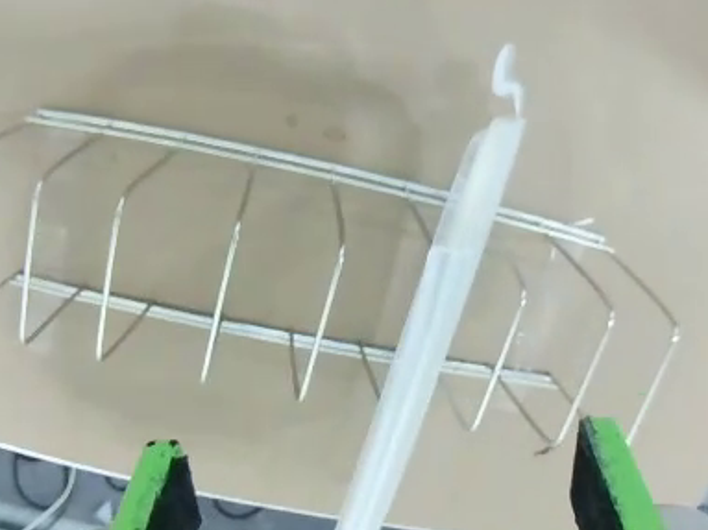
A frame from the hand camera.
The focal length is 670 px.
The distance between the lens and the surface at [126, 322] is 34.1 cm.
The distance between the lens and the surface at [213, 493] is 37.9 cm.
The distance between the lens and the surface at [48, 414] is 35.5 cm.
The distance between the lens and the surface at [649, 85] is 32.3 cm.
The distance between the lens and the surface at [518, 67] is 31.6 cm.
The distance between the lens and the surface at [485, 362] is 36.6 cm.
